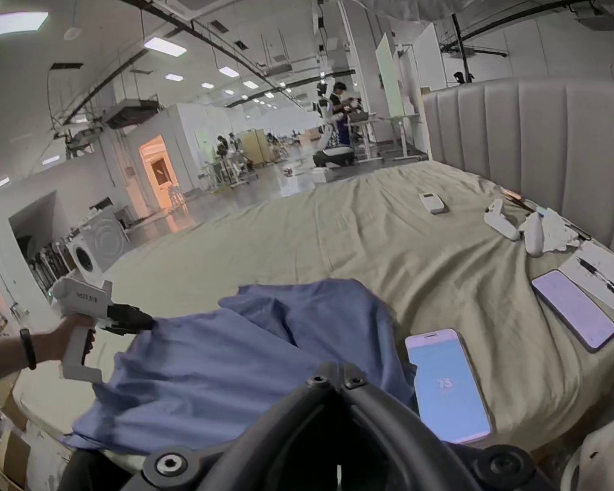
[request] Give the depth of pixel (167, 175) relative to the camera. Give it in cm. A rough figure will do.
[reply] 669 cm.
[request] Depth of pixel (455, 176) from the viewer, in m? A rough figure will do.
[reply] 0.75 m.
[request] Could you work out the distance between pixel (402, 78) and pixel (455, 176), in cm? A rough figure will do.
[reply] 366 cm.
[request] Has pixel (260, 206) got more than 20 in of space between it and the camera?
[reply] Yes.
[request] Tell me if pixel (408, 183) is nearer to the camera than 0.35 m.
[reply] No.
